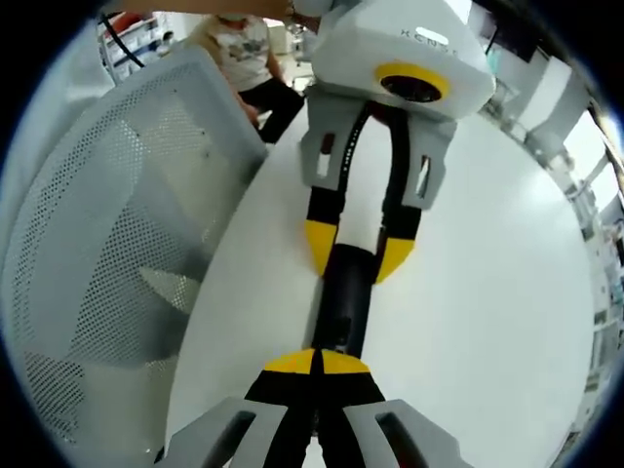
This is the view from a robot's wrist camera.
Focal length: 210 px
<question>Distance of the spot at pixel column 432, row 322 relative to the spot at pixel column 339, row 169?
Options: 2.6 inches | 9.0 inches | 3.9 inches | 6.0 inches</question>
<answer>6.0 inches</answer>
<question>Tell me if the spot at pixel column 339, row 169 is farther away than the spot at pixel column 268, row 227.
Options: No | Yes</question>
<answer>No</answer>
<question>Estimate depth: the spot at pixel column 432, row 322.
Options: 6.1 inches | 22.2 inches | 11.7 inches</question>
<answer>6.1 inches</answer>
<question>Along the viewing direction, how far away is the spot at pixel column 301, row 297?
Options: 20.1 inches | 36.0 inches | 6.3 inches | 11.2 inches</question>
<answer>6.3 inches</answer>
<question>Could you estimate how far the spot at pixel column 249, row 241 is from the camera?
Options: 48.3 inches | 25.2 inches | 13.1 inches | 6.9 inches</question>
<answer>6.9 inches</answer>
